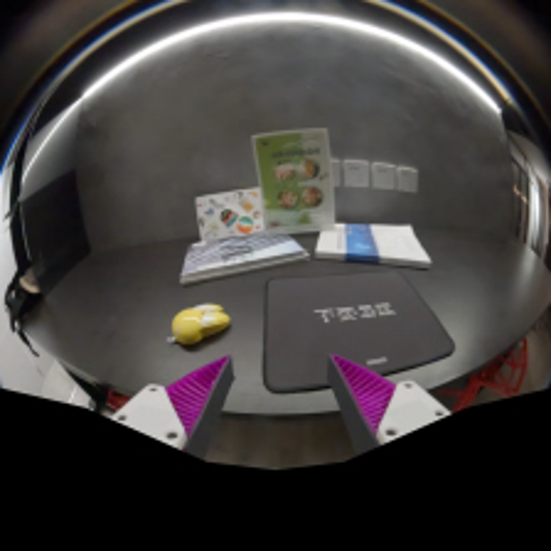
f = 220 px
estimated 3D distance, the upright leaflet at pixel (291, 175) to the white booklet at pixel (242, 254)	27cm
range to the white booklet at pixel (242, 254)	54cm
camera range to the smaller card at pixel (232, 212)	66cm
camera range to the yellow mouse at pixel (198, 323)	30cm
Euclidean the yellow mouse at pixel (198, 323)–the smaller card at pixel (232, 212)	46cm
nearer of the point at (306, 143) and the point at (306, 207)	the point at (306, 143)
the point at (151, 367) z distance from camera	26cm
